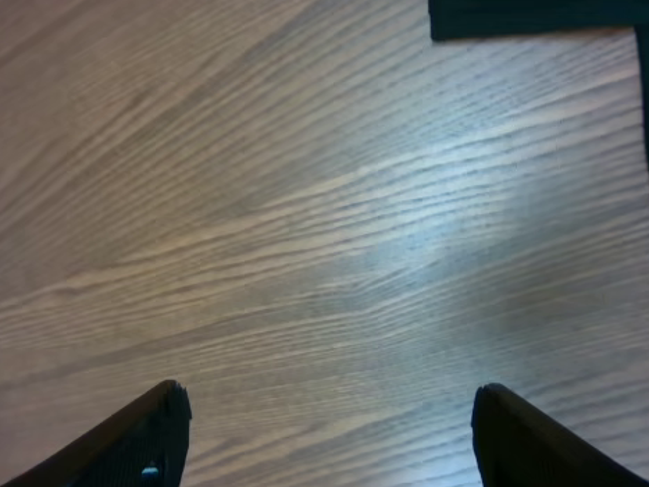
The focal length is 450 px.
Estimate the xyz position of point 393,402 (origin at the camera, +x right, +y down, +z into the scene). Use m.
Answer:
(0.048, 0.109, 0.308)

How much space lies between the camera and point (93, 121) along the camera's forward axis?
14.79 inches

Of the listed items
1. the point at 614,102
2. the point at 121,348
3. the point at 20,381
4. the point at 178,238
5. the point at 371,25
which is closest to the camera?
the point at 614,102

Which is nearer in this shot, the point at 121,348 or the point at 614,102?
the point at 614,102

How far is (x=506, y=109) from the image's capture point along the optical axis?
0.889 feet

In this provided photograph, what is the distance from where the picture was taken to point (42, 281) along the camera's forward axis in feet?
1.342

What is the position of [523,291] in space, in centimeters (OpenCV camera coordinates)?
(12.3, 2.9, 27.6)

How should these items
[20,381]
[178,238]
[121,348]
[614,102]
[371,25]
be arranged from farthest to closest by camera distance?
[20,381], [121,348], [178,238], [371,25], [614,102]

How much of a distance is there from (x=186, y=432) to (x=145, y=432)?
0.078ft

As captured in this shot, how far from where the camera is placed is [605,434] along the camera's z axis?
26.6cm

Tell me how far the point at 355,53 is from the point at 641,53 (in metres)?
0.166

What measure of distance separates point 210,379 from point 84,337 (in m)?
0.131

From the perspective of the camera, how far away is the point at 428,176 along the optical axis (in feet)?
0.950

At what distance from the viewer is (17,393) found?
1.413 ft

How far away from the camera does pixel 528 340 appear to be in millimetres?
277

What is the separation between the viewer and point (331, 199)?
0.312 meters

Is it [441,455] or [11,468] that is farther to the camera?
[11,468]

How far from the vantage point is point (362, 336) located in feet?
1.025

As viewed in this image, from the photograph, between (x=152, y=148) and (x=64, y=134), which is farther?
(x=64, y=134)

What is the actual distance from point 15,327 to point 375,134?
380 mm

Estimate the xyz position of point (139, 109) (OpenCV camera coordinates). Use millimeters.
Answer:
(-147, -107, 360)

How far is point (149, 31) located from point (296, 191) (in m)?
0.177

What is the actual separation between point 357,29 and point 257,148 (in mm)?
106
